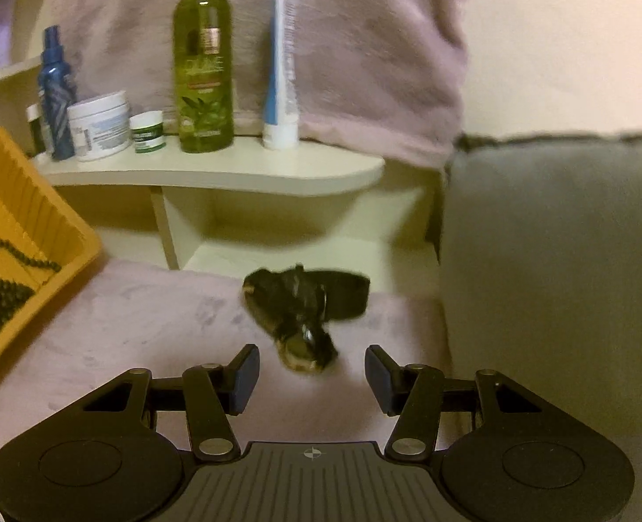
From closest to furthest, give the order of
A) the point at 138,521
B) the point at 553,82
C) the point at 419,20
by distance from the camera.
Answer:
the point at 138,521
the point at 419,20
the point at 553,82

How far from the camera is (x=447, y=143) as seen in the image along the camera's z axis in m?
0.240

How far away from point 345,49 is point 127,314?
10.22 inches

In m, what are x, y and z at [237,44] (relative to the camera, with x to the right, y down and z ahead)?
(-0.065, -0.174, 0.215)

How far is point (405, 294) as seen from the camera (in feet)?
0.827

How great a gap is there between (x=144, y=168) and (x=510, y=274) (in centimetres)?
24.8

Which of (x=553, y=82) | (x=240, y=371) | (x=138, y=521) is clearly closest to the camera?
(x=138, y=521)

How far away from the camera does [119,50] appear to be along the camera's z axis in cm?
22.1

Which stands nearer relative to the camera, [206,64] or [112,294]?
[206,64]

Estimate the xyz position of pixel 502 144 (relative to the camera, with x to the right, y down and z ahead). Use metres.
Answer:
(0.127, -0.081, 0.194)

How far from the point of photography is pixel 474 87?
23.3cm

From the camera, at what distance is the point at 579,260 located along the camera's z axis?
4.05 inches

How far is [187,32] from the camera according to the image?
18.2 cm

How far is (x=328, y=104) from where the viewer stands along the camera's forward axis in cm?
23.7

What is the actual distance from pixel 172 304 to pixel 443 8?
305 mm

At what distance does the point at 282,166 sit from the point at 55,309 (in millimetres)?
225

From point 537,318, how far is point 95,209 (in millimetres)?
433

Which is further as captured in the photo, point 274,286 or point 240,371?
point 274,286

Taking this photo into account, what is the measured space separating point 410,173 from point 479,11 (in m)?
0.167

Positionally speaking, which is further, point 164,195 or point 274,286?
point 164,195

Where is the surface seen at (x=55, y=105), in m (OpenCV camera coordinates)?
(-0.263, -0.159, 0.217)

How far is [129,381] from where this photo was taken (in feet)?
0.241

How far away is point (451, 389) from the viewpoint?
80 millimetres
